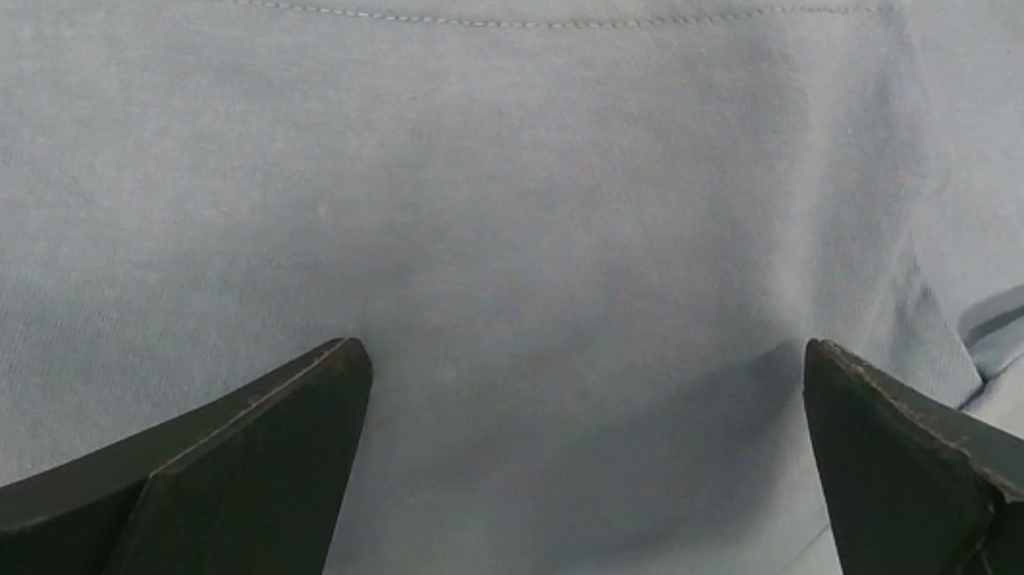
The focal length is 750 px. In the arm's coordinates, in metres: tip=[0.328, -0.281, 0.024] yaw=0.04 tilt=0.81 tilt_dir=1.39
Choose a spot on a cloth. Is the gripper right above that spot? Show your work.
Cloth: pixel (583, 85)
Spot straight below the gripper: (566, 337)
Error right in the picture ≈ 0.003 m
Error up in the picture ≈ 0.055 m
Picture right, in the arm's axes = (cos(yaw), sin(yaw)) = (cos(0.04), sin(0.04)) = (0.999, 0.040)
Picture up, in the arm's axes = (-sin(yaw), cos(yaw)) = (-0.040, 0.999)
Move = error right × picture right + error up × picture up = 0.003 × (0.999, 0.040) + 0.055 × (-0.040, 0.999) = (0.001, 0.055) m
Goal = tip + move = (0.328, -0.281) + (0.001, 0.055) = (0.329, -0.226) m
Length of the move = √(0.001² + 0.055²) = 0.055 m
Lined up (within 0.02 m)? 0.055 ≥ 0.02, so no
